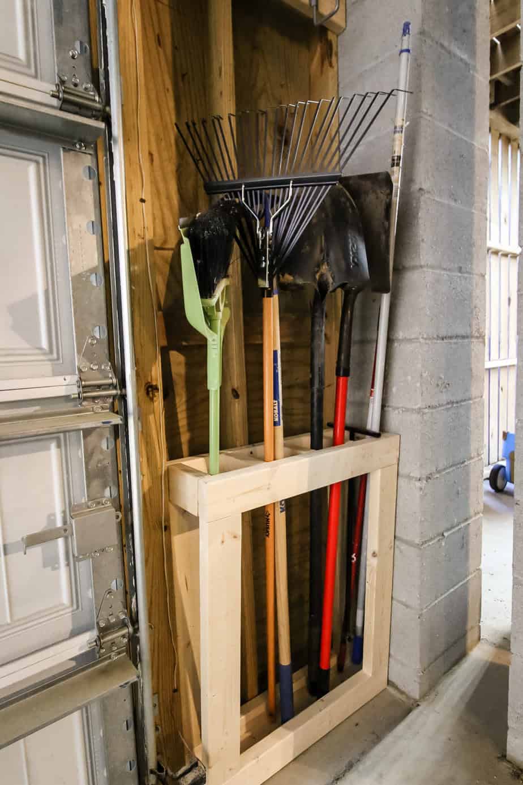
(1) What is the longest measurement of the blue grip on handle at (286, 693)? Reply in plain English.
Solution: The overall length of the blue grip on handle at (286, 693) works out to 0.16 m.
(2) What is the longest dimension of the shovel at (326, 272)? Reply in plain English.
Solution: The actual length of the shovel at (326, 272) is close to 1.37 m.
(3) Do you know how wide the blue grip on handle at (286, 693) is? Reply in plain English.
Solution: The breadth of the blue grip on handle at (286, 693) is about 0.04 m.
(4) How much length does the blue and white extension pole at (385, 323) have? Reply in plain English.
Solution: At full length, the blue and white extension pole at (385, 323) measures close to 1.86 m.
(5) How long is the rake with black head at (275, 203), as best you can tell? Reply in plain English.
Solution: In the real world, the longest dimension of the rake with black head at (275, 203) is about 1.60 m.
